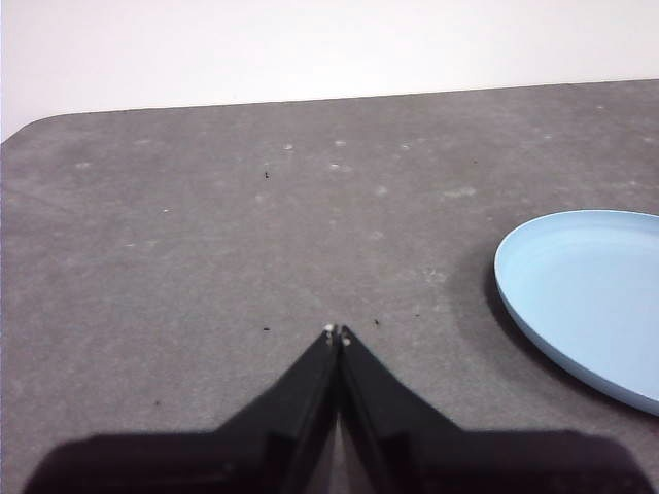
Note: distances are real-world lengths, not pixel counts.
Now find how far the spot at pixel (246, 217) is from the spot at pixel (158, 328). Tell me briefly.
Estimated: 15.3cm.
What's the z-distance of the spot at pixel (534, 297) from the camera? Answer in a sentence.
It's roughly 32.5cm from the lens.
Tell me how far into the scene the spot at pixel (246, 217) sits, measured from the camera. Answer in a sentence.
I'd say 43.4cm.
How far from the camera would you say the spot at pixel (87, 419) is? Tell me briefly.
25.3cm.
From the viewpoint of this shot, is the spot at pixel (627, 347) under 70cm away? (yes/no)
Yes.
